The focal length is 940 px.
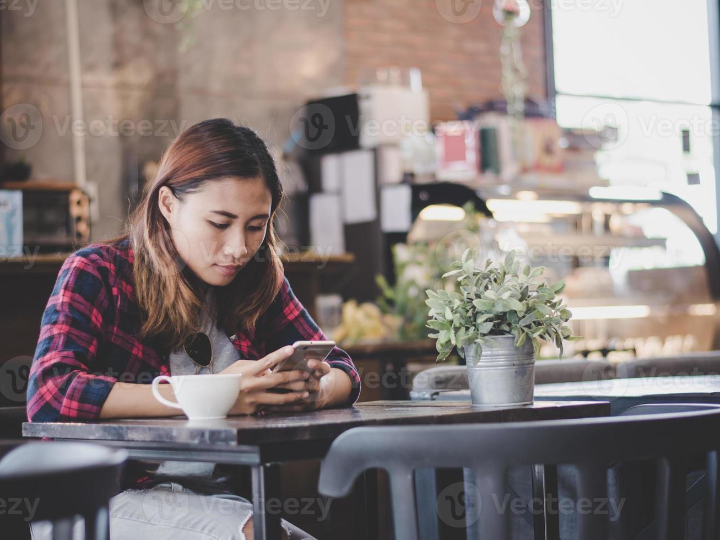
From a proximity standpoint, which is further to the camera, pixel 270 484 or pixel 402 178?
pixel 402 178

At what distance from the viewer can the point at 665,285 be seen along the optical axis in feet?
21.6

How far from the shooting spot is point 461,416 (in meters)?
1.54

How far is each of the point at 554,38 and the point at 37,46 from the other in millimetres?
4271

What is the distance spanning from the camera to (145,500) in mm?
1661

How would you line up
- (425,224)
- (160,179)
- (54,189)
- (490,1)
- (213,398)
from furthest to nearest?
(490,1), (425,224), (54,189), (160,179), (213,398)

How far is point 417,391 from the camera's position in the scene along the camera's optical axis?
242 cm

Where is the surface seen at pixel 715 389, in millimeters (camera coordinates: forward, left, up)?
(2151, -810, -273)

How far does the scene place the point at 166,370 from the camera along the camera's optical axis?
191 centimetres

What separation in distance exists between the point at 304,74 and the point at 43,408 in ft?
16.2

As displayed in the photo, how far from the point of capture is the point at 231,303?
2079 mm

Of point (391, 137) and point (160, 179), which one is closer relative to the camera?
point (160, 179)

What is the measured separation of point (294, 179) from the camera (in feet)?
19.5

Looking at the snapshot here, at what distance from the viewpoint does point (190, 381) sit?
60.9 inches

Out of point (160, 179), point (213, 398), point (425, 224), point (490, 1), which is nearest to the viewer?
point (213, 398)

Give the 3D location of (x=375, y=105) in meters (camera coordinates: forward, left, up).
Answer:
(5.72, -0.09, 1.00)

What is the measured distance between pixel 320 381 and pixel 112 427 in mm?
506

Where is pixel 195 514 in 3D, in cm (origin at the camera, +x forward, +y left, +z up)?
(159, 28, -42)

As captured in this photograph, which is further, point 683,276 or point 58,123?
point 683,276

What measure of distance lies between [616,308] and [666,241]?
2.18 feet

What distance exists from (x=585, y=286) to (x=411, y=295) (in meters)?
1.93

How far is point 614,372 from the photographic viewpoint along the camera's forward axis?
11.1 feet

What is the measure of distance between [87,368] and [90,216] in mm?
3691
